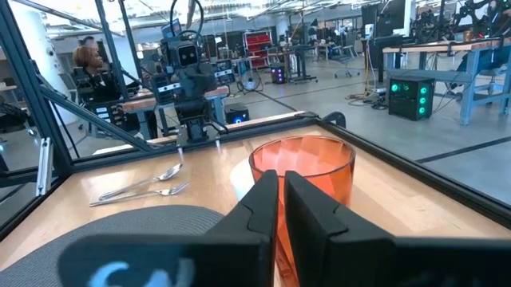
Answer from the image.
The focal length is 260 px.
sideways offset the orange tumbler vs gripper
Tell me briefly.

Looks like 4.5 cm to the right.

